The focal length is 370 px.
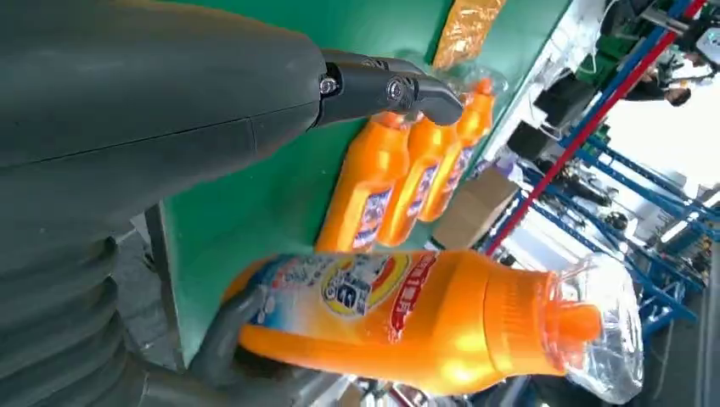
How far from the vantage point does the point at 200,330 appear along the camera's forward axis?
18.64 inches

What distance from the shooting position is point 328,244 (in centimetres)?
49.9

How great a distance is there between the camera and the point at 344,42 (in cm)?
34.8
